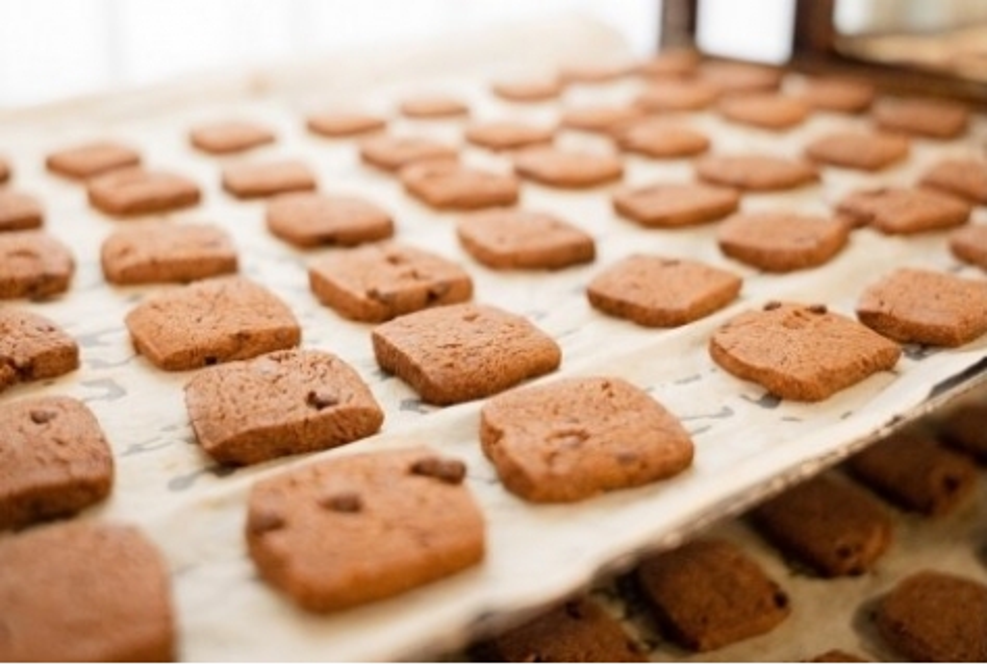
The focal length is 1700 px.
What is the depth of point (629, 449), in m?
0.364
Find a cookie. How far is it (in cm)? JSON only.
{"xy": [363, 526], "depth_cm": 33.4}
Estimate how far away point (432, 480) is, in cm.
35.0
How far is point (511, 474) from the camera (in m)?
0.361
